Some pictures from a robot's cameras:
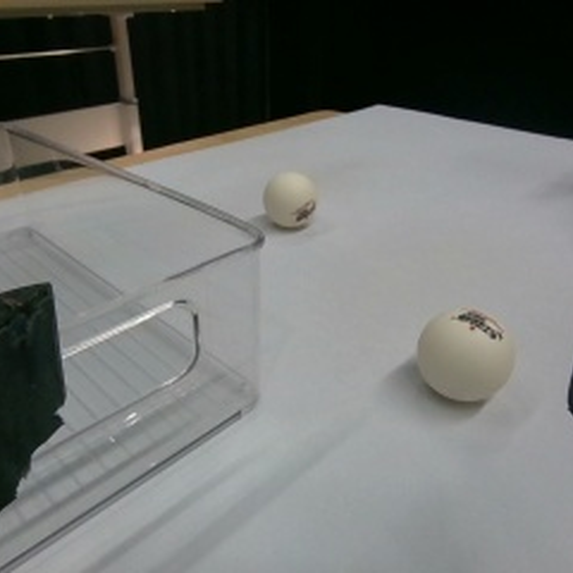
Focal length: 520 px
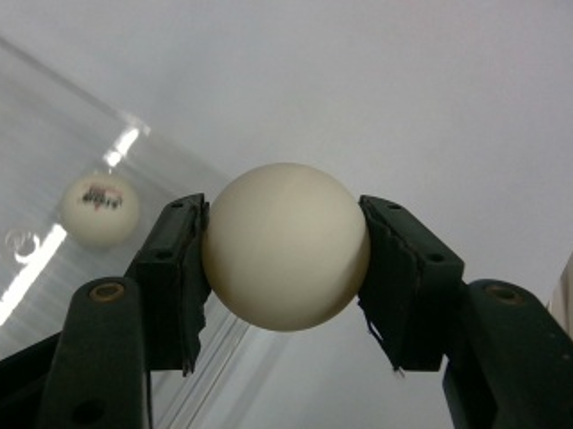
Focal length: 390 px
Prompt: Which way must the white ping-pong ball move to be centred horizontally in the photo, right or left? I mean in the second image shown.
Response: Right.

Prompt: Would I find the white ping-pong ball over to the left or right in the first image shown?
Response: Right.

